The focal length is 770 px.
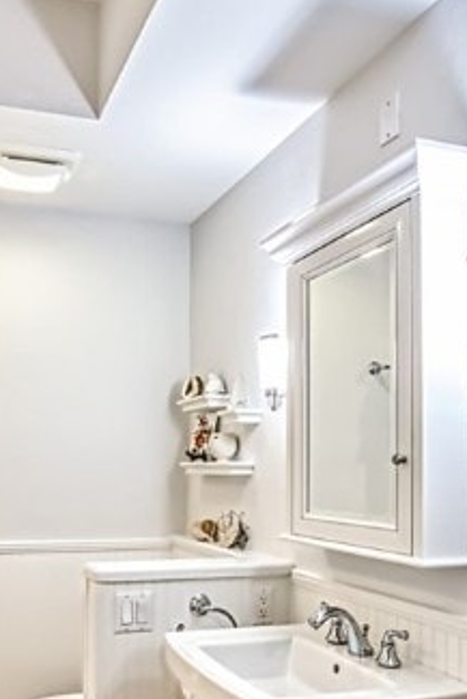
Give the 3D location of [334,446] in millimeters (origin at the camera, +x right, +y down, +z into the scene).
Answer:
(265, 269, 2075)

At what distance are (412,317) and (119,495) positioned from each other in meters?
1.80

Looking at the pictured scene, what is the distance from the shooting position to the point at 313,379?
220 centimetres

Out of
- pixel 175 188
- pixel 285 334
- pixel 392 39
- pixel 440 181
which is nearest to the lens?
pixel 440 181

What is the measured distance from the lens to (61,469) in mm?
3082

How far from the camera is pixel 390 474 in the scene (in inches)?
70.5

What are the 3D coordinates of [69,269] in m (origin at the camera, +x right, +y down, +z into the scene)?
(-0.69, -0.32, 3.18)

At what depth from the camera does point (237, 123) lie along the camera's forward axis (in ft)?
8.06

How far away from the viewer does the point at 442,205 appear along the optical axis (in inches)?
67.9

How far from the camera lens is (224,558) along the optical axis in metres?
2.66

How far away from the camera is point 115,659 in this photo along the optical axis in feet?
6.91

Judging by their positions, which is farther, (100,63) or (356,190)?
(100,63)

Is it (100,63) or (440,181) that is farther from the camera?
(100,63)

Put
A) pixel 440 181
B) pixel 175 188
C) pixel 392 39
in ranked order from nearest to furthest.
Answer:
pixel 440 181
pixel 392 39
pixel 175 188

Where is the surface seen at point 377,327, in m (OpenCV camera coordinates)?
(0.34, -0.04, 1.91)

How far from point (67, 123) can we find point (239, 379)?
106 centimetres

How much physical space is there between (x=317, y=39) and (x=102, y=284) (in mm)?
1510

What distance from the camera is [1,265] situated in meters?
3.08

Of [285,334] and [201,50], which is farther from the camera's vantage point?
[285,334]

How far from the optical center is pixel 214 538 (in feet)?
9.23

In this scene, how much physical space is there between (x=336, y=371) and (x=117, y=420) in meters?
1.36

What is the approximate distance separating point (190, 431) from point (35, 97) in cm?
152

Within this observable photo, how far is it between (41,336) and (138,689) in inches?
59.8
